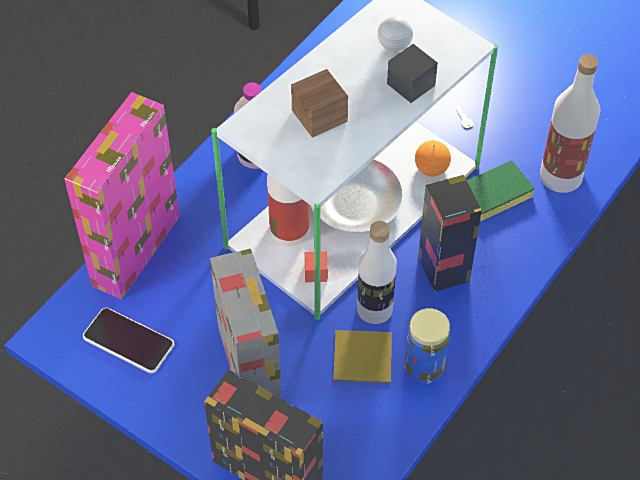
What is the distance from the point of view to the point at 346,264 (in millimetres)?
2296

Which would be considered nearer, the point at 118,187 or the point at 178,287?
the point at 118,187

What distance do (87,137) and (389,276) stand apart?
1.431 meters

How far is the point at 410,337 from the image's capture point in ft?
6.876

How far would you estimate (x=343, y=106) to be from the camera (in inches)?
80.41

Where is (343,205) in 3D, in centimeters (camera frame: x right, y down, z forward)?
(4.1, -6.0, 236.1)

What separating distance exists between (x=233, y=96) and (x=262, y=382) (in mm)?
1456

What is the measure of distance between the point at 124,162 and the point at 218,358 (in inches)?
14.34

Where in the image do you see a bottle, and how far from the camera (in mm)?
(571, 131), 2259 mm

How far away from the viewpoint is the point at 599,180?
2.412 meters

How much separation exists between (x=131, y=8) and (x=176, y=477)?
136.3cm

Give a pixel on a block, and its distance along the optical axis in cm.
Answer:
[412,73], 206.4 cm

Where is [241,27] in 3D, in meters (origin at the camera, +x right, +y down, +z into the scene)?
(-0.206, -0.557, 3.564)

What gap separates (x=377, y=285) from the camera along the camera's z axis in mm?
2146

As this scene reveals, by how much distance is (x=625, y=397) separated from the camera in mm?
2944

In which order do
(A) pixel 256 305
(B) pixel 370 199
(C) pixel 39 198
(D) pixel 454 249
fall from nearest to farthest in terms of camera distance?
(A) pixel 256 305
(D) pixel 454 249
(B) pixel 370 199
(C) pixel 39 198

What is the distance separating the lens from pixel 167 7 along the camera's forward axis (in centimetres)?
360.5

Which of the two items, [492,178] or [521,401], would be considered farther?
[521,401]

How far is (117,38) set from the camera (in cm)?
354.2
